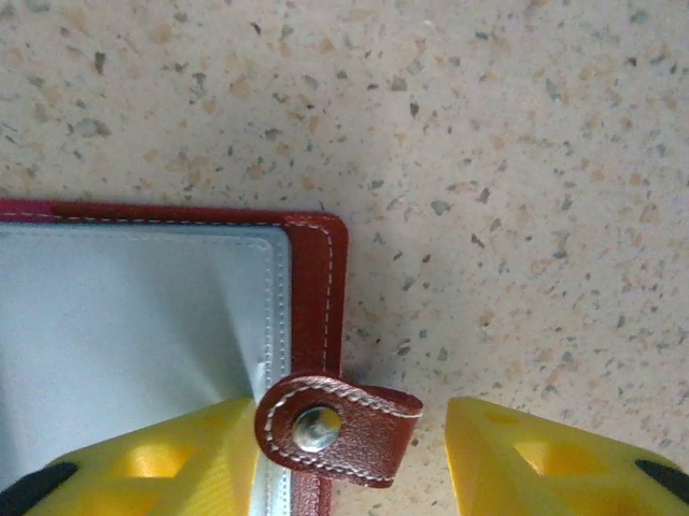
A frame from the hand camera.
Query: What's the depth of pixel (582, 71) in this frame? Use a full sentence.
Result: In camera coordinates, pixel (582, 71) has a depth of 3.4 inches.
Query: 1.6 inches: is pixel (44, 428) farther than that from the camera?
Result: Yes
Query: Find the real distance, not the image one, between pixel (18, 141) and pixel (44, 428). Use a full sentence.
Result: A straight line from pixel (18, 141) to pixel (44, 428) would be 2.5 inches long.
Query: Camera-to-pixel (18, 141) range? Use a full sentence.
Result: Pixel (18, 141) is at a depth of 3.1 inches.
Query: dist pixel (582, 71) to pixel (194, 305)? Use a full sentence.
Result: Taking depth into account, pixel (582, 71) and pixel (194, 305) are 3.8 inches apart.
Query: Pixel (194, 305) vs pixel (209, 444), which is nearer the lens? Use a full sentence.
Result: Of pixel (194, 305) and pixel (209, 444), the one in front from the camera's view is pixel (209, 444).
Query: distance camera pixel (373, 421)
Use a full sentence.
Result: The camera sees pixel (373, 421) at a depth of 3.5 inches.
Query: How far away from the viewer does pixel (525, 25) sit? Use a full sentence.
Result: Pixel (525, 25) has a depth from the camera of 3.2 inches.
